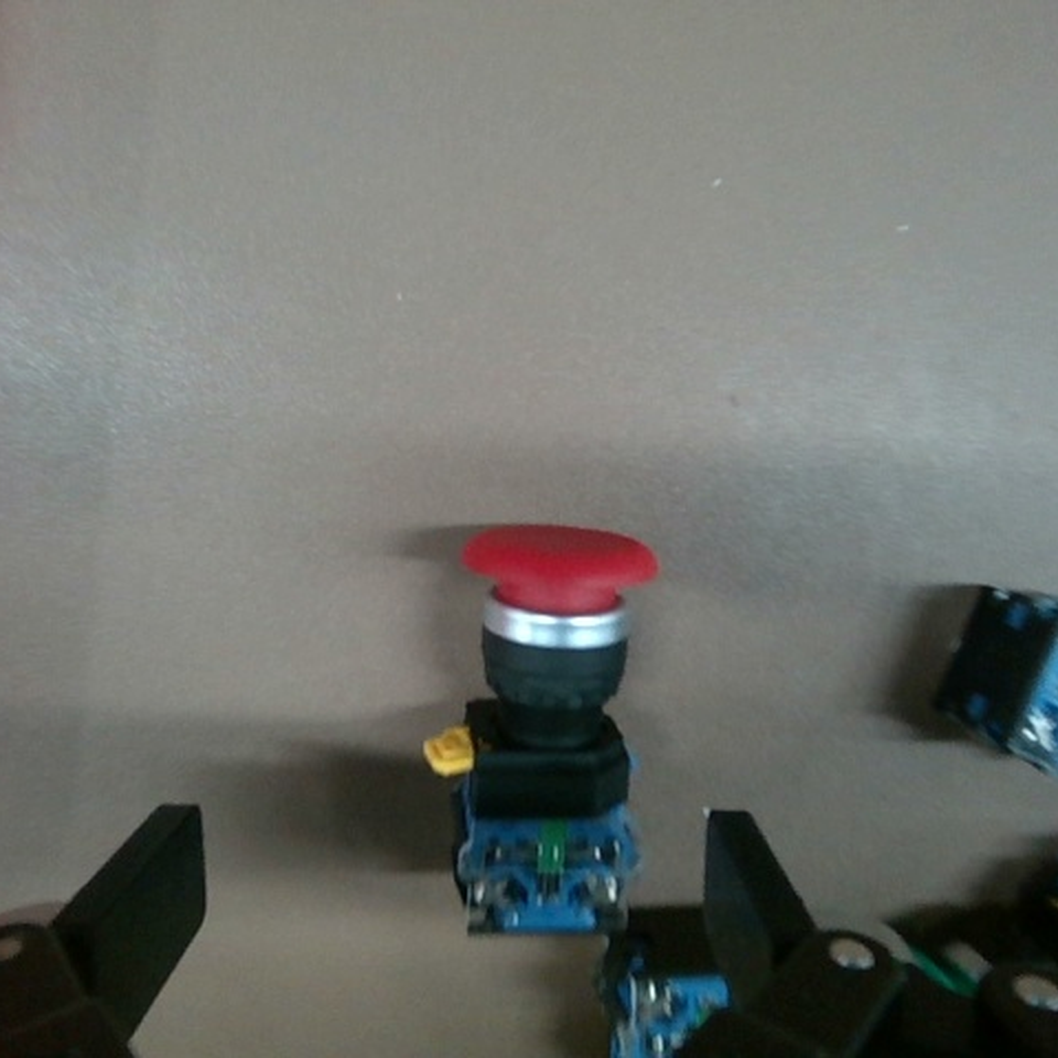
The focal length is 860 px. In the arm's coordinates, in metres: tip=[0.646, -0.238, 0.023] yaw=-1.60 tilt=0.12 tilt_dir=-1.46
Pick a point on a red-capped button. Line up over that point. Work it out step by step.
Red-capped button: pixel (563, 571)
Where the gripper would land: (455, 860)
Offset right in the image ≈ 0.020 m
Offset up in the image ≈ 0.056 m
Image right, in the arm's axes = (cos(yaw), sin(yaw)) = (cos(-1.60), sin(-1.60)) = (-0.029, -1.000)
Image up, in the arm's axes = (-sin(yaw), cos(yaw)) = (1.000, -0.029)
Move = offset right * image right + offset up * image up = 0.020 * (-0.029, -1.000) + 0.056 * (1.000, -0.029) = (0.055, -0.022) m
Goal = tip + move = (0.646, -0.238) + (0.055, -0.022) = (0.701, -0.260) m
Length of the move = sqrt(0.055^2 + (-0.022)^2) = 0.059 m
Already lined up (within 0.02 m)? 0.059 >= 0.02, so no
